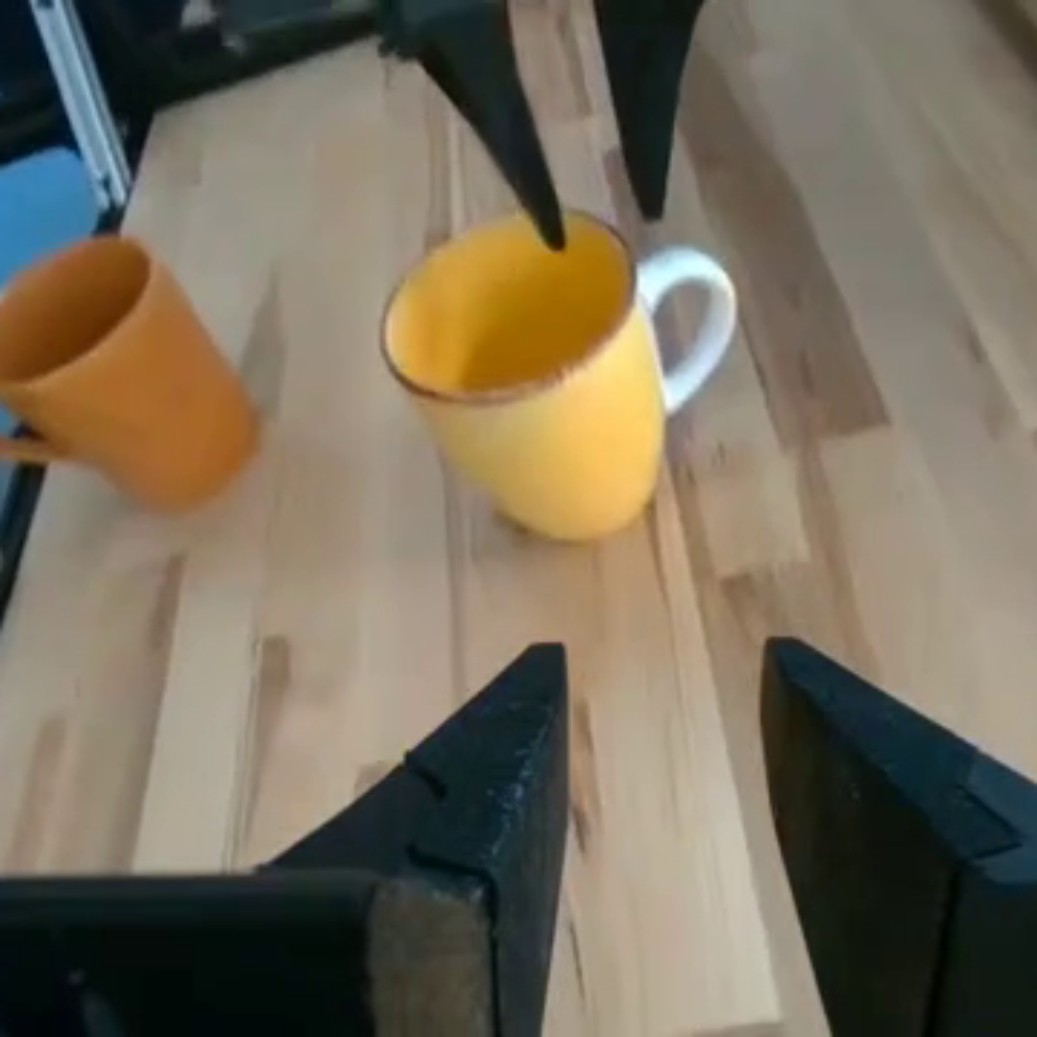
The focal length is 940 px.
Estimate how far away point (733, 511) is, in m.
0.357
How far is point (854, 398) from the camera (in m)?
0.372
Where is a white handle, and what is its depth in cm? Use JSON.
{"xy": [672, 269], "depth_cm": 31.6}
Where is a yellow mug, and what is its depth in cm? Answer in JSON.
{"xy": [519, 329], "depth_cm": 34.9}
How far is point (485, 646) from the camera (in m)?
0.353
